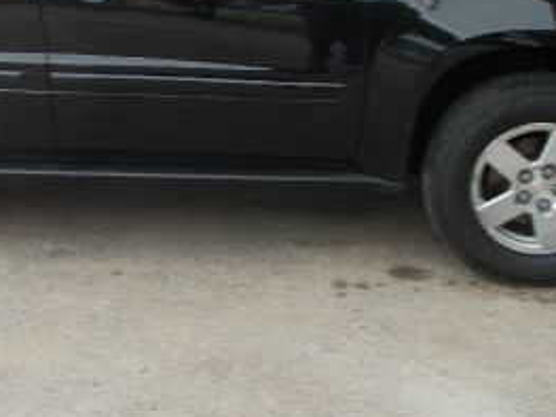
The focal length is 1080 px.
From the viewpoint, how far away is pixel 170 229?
4616 millimetres

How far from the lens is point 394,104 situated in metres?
3.95

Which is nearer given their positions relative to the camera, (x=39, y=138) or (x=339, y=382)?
(x=339, y=382)

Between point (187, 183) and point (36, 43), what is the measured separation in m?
0.78

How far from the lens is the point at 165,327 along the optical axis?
3.79 meters

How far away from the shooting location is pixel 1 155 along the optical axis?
4149 millimetres

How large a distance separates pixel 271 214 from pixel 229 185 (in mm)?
691

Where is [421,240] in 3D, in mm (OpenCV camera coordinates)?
(583, 124, 4563)

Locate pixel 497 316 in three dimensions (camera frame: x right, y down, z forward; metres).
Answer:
(0.76, 0.37, 3.92)

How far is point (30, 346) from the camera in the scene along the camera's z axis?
3.63 meters

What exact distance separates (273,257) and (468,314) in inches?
32.3

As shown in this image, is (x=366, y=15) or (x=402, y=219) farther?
(x=402, y=219)

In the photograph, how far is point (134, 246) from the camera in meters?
4.44

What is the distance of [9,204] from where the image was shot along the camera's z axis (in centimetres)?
489

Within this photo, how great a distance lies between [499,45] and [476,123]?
0.29 meters

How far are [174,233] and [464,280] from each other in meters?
1.20

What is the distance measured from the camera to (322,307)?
3.95 m

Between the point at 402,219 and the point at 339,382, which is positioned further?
the point at 402,219

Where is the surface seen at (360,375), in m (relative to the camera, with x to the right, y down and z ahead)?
(0.25, 0.52, 3.50)

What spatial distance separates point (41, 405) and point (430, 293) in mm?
1522

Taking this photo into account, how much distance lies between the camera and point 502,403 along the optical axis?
338 cm
